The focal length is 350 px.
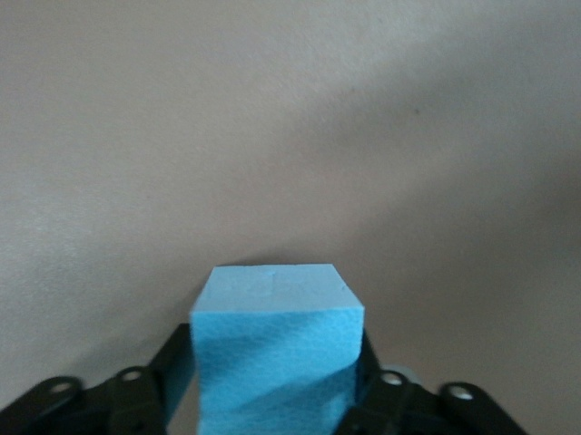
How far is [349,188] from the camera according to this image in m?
0.173

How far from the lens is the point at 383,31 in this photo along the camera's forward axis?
0.168 meters

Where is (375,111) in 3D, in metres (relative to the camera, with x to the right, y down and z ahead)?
(0.040, -0.053, 0.171)

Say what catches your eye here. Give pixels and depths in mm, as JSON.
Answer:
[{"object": "blue block", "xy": [277, 336], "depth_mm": 122}]

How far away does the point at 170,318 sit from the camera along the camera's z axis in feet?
0.557

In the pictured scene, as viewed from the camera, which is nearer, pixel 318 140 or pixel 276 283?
pixel 276 283

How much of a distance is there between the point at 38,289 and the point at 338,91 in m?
0.165

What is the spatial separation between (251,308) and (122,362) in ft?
0.295

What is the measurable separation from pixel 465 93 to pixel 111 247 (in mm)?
187

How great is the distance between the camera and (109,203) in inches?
6.24

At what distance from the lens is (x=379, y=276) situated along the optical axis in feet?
0.592

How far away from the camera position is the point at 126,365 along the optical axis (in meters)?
0.169

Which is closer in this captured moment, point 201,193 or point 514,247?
point 201,193

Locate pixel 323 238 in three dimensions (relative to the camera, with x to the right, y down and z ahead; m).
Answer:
(0.015, 0.009, 0.175)

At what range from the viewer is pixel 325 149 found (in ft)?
0.558

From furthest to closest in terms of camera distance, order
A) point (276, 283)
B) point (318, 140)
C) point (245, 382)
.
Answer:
point (318, 140), point (276, 283), point (245, 382)

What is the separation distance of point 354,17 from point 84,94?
0.128 m

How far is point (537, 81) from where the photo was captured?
0.590ft
